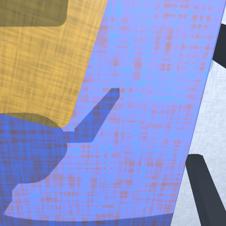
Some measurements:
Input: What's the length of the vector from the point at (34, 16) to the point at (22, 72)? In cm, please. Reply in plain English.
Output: The real-world distance between the point at (34, 16) and the point at (22, 72) is approximately 4 centimeters.
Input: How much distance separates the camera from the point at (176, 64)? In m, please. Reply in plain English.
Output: The estimated depth of the point at (176, 64) from the camera is 0.19 meters.
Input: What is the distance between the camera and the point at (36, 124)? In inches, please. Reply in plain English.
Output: From where the picture was taken, the point at (36, 124) is about 8 inches away.
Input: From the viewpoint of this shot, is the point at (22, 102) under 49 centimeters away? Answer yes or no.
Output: Yes
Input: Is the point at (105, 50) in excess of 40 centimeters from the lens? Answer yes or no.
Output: No
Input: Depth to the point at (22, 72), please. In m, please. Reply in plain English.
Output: Along the camera's viewing axis, the point at (22, 72) is 0.19 meters out.
